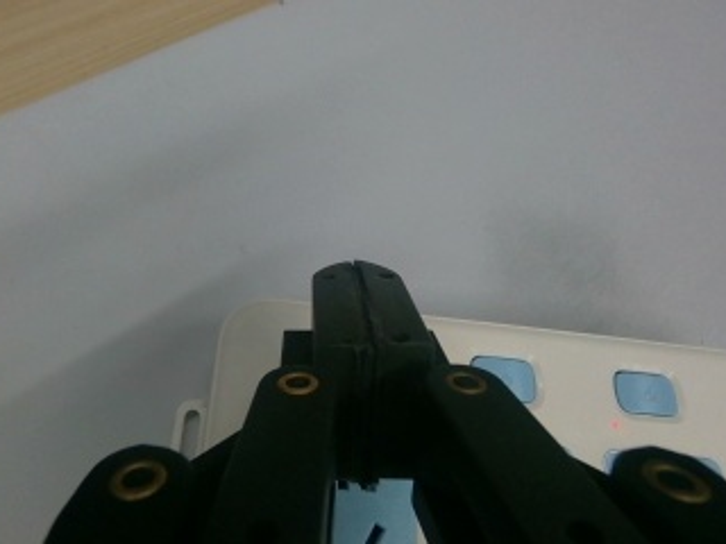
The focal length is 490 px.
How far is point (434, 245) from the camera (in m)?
0.18
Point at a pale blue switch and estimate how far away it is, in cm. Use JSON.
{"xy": [640, 388], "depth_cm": 13.5}
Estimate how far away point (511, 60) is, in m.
0.22
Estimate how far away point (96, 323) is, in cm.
14.8
